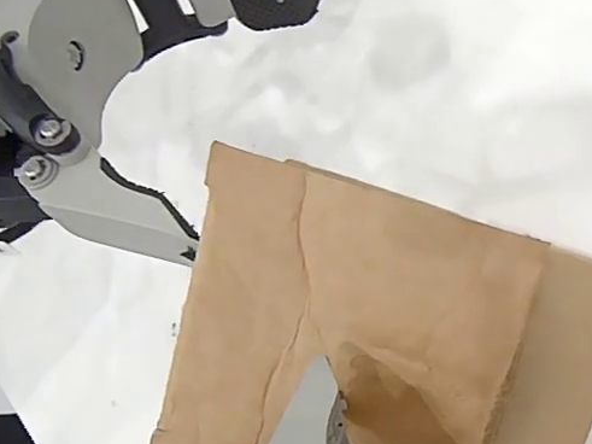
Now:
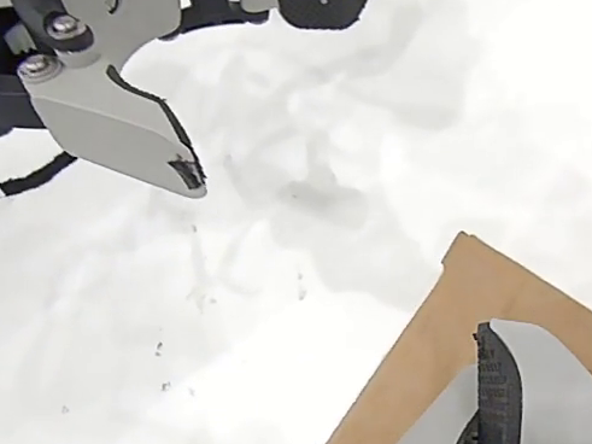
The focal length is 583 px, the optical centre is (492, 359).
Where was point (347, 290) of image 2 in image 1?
hidden
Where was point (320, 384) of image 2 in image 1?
hidden
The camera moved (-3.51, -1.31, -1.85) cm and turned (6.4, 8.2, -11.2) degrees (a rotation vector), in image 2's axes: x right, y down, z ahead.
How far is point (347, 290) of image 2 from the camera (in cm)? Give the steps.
Same point in image 1: hidden, so can't triangulate
Estimated depth ≈ 26.5 cm
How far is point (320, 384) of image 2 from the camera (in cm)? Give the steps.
Same point in image 1: hidden, so can't triangulate
Estimated depth ≈ 26.3 cm
